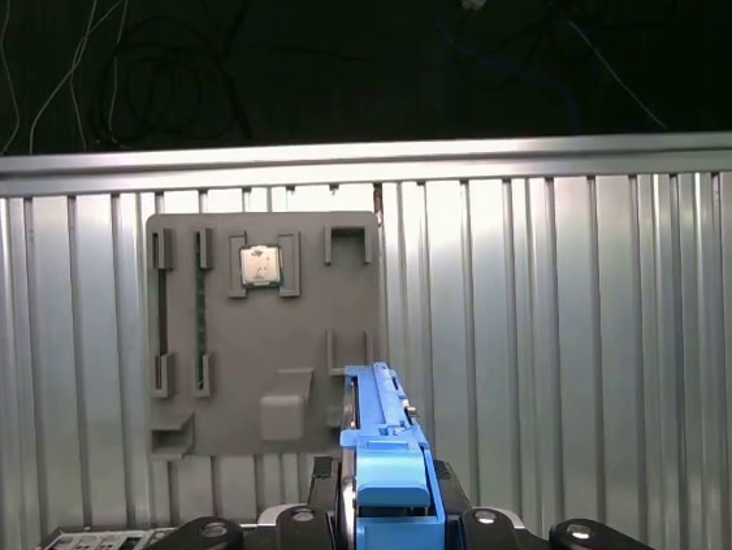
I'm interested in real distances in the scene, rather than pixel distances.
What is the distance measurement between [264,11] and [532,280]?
3.667 feet

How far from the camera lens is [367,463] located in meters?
0.12

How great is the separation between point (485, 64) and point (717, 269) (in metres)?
0.98

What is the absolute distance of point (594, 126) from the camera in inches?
52.54

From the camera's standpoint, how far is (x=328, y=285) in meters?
0.46

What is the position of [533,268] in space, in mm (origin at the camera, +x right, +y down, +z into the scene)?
(154, -6, 477)

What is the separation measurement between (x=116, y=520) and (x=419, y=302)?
0.34 meters

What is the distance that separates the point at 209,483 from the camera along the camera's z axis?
18.08 inches

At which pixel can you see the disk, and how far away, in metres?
[384, 462], 0.121 metres

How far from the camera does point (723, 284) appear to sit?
487 mm

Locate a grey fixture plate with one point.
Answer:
(261, 392)

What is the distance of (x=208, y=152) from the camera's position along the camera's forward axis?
0.46 m

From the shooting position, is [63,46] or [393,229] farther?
[63,46]

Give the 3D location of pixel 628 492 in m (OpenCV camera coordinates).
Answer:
(0.245, 0.203, 0.480)

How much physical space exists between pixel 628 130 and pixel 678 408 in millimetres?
1064

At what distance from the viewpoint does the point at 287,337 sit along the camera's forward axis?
1.492ft

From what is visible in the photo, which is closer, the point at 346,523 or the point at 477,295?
the point at 346,523

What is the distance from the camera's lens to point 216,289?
0.45 meters

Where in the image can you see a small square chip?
(261,265)
